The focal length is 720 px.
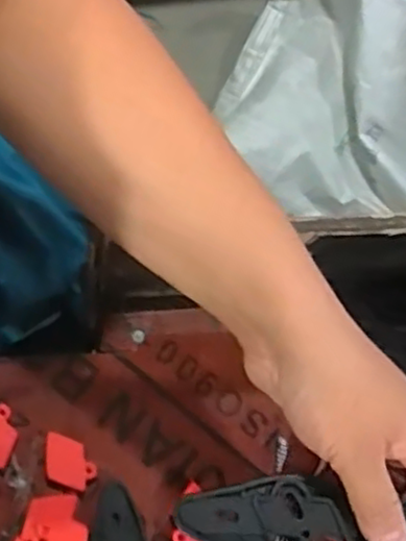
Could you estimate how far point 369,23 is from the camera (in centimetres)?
129.1

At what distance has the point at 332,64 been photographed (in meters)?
1.335

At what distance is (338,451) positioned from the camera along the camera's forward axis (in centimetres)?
32.2

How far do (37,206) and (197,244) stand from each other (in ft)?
0.749

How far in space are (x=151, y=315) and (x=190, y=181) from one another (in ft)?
0.682

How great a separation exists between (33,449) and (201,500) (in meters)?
0.183

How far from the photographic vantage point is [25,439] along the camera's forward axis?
482 millimetres

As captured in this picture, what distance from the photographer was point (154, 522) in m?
0.481

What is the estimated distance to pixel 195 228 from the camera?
0.319 metres

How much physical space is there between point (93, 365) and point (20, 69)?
24.3cm

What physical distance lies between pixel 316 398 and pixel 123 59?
17.2 cm

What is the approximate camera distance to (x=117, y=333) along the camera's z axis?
50.9cm

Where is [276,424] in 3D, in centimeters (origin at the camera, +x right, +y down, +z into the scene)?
(5.0, 10.9, 50.7)

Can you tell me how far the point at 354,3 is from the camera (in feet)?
4.227

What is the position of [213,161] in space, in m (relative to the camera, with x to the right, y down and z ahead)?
(0.004, -0.049, 0.327)

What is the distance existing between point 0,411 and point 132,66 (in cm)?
26.5

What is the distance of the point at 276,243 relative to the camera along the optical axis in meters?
0.321

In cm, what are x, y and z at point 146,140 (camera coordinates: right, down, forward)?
(-2.6, -5.8, 32.1)
